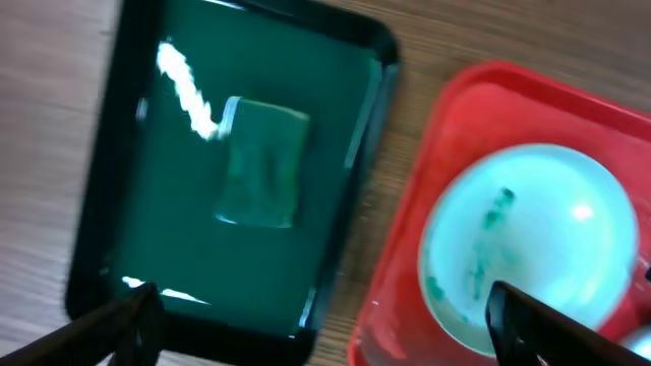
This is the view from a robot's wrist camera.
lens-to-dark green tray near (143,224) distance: 26.9 cm
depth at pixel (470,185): 27.8 cm
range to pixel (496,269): 29.2 cm
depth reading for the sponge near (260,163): 24.4 cm
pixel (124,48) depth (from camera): 22.7 cm
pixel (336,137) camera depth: 26.9 cm
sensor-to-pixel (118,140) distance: 24.6 cm
